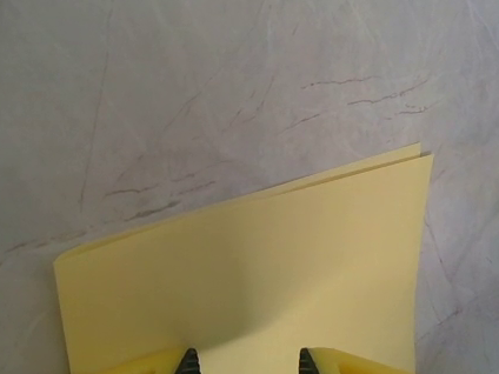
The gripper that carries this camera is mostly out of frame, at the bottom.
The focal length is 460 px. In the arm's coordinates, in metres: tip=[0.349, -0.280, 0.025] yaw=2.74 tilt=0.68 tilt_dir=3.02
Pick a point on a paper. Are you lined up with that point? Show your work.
Paper: at (304, 262)
Spot straight below the gripper: (226, 356)
Error right in the picture: about 0.022 m
Error up in the picture: about 0.016 m
Picture right, in the arm's axes = (cos(yaw), sin(yaw)) = (cos(2.74), sin(2.74)) = (-0.920, 0.391)
Picture up, in the arm's axes = (-sin(yaw), cos(yaw)) = (-0.391, -0.920)
Move = error right * picture right + error up * picture up = 0.022 * (-0.920, 0.391) + 0.016 * (-0.391, -0.920) = (-0.026, -0.006) m
Target = tip + move = (0.349, -0.280) + (-0.026, -0.006) = (0.323, -0.286) m
Distance to move = sqrt((-0.026)^2 + (-0.006)^2) = 0.027 m
Lined up (within 0.02 m)? 0.027 >= 0.02, so no
